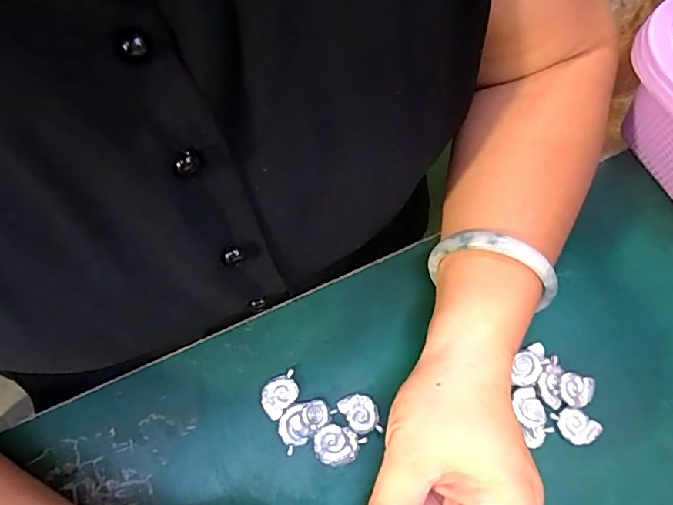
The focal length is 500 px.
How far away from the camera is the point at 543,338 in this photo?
300 millimetres

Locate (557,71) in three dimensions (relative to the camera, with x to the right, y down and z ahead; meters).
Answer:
(0.124, -0.102, 0.279)

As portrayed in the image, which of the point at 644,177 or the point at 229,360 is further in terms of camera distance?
the point at 644,177

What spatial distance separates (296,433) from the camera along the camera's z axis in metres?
0.277

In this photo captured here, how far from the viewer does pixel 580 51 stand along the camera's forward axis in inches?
10.79

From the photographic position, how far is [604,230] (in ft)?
1.053

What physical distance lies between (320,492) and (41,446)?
158 millimetres

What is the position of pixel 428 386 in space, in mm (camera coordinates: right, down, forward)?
(42, 61, 226)

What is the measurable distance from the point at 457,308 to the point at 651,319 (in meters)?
0.152

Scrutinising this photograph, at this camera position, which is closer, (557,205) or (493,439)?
(493,439)

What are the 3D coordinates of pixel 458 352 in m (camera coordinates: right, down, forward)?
(0.057, 0.047, 0.231)

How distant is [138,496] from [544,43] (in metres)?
0.329

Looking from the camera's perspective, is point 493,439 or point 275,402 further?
point 275,402

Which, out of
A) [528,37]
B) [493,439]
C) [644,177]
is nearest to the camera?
[493,439]

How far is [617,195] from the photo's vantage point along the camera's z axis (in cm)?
32.9

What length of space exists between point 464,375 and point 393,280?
0.099 meters

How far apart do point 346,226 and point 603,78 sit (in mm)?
174

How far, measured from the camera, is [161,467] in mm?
276

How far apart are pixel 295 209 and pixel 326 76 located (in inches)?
2.18

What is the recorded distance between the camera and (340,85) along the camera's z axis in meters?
0.196

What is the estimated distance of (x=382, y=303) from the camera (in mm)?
310

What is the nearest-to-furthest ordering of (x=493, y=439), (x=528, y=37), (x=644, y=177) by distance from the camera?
1. (x=493, y=439)
2. (x=528, y=37)
3. (x=644, y=177)

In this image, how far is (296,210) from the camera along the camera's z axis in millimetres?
213
